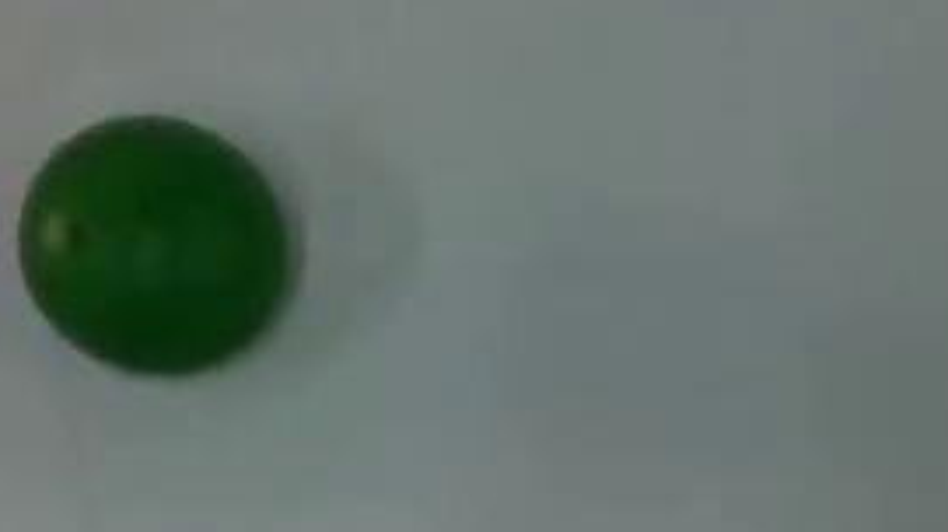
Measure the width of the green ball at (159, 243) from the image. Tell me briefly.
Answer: 1.8 inches or so.
